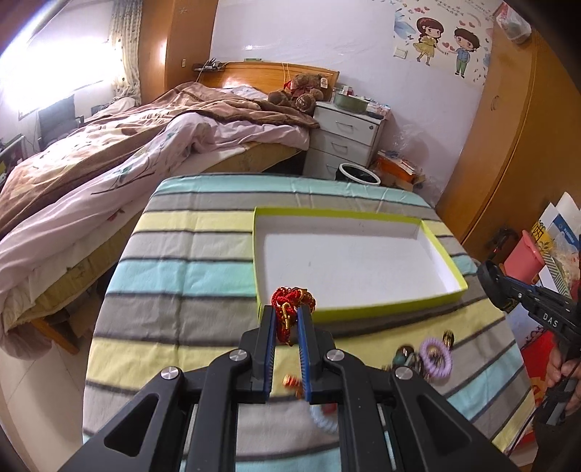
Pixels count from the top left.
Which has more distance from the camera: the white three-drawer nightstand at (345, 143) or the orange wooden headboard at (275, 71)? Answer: The orange wooden headboard.
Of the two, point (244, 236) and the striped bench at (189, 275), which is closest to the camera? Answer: The striped bench at (189, 275).
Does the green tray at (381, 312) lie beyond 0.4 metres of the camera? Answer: No.
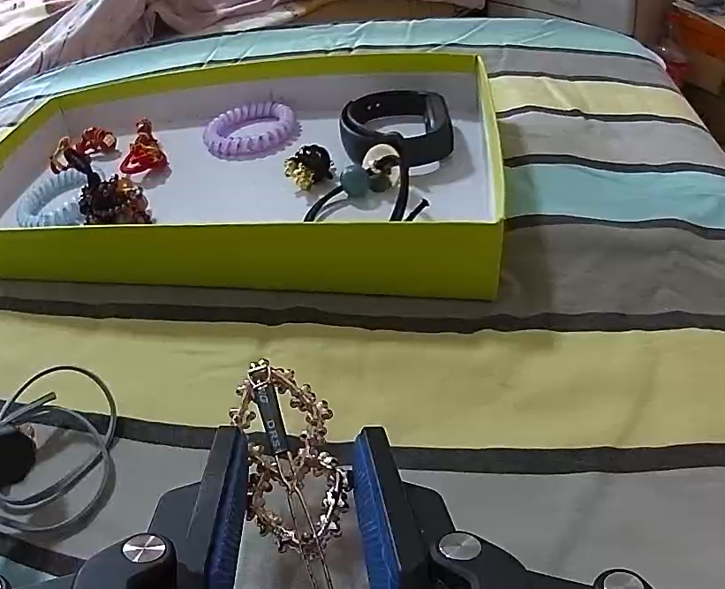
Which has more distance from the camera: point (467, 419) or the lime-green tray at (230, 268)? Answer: The lime-green tray at (230, 268).
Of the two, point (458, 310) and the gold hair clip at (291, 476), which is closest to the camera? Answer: The gold hair clip at (291, 476).
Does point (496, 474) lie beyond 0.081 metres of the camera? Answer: Yes.
